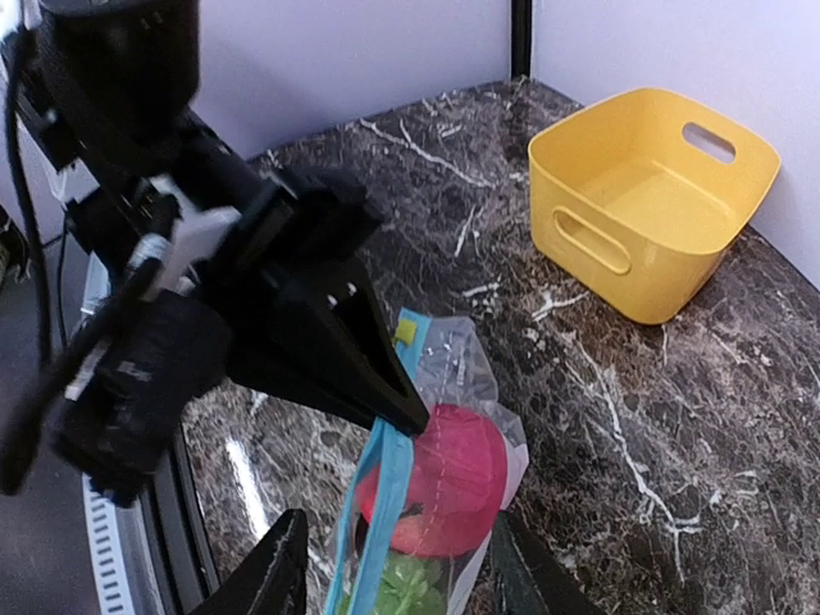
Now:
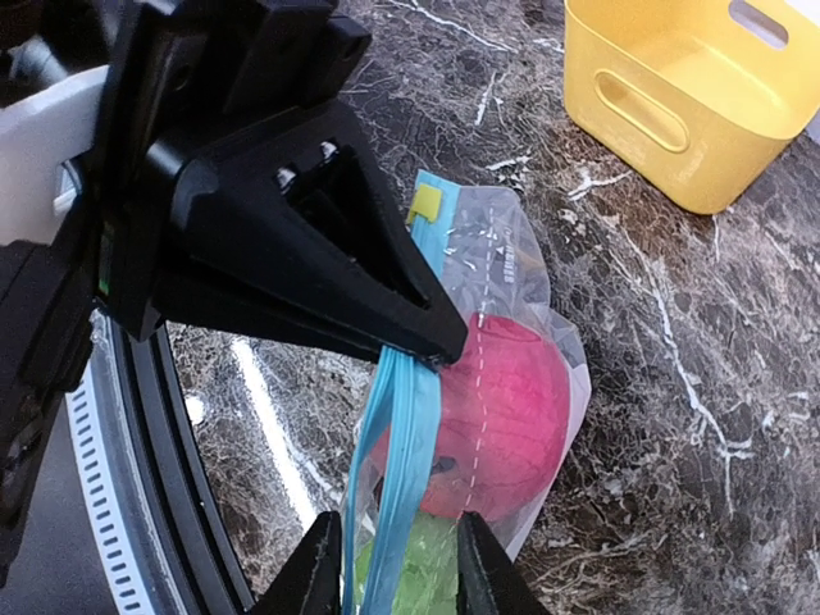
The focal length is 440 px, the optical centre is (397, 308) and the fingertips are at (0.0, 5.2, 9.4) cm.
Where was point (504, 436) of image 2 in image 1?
[456, 482]
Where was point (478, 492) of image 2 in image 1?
[437, 532]
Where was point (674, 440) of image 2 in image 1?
[624, 520]
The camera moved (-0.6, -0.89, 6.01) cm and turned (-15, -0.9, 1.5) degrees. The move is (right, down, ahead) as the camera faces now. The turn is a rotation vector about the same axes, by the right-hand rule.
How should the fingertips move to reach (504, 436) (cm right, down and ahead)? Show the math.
Same point in image 1: (456, 482)
Lens distortion: too large to triangulate
Depth ≈ 11.9 cm
Right of the camera ≈ 3.0 cm
Down from the camera ≈ 3.6 cm
From the fingertips = (right, down, depth) - fingertips = (3.0, 3.6, 11.9) - (0.0, 5.2, 9.4) = (3.0, -1.6, 2.5) cm
Is that point where the fingertips would close? no
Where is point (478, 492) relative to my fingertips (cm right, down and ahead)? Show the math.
Same point in image 1: (437, 532)
Lens distortion: too large to triangulate
Depth ≈ 12.0 cm
Right of the camera ≈ 2.4 cm
Down from the camera ≈ 5.4 cm
From the fingertips = (right, down, depth) - fingertips = (2.4, 5.4, 12.0) - (0.0, 5.2, 9.4) = (2.4, 0.2, 2.6) cm
Is that point where the fingertips would close? no
